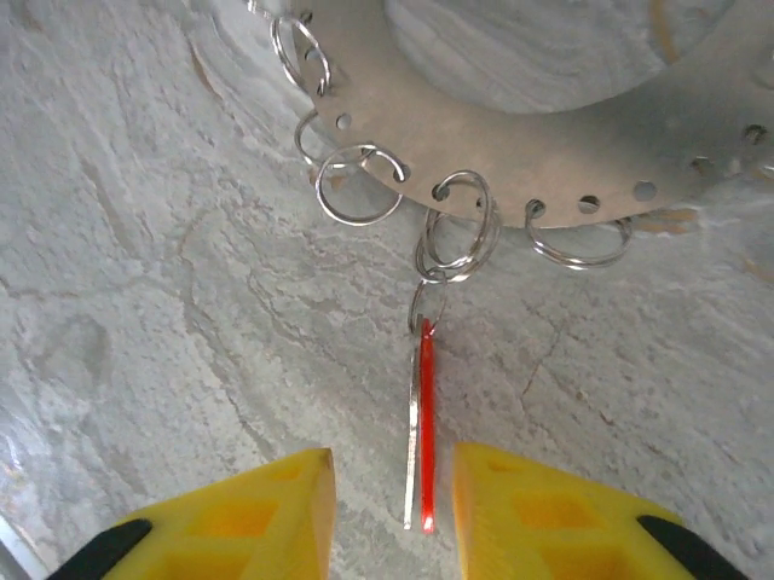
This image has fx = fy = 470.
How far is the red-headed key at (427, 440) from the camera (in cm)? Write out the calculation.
True span ≈ 5.5 cm
Edges: (427, 320), (427, 533)
Apparent span = 533 − 320 = 213 px
Distance from the camera = focal length × true span / apparent span = 470 × 5.5 / 213 = 12.1 cm
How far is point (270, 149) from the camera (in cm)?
14.1
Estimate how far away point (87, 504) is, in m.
0.163
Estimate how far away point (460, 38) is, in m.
0.121
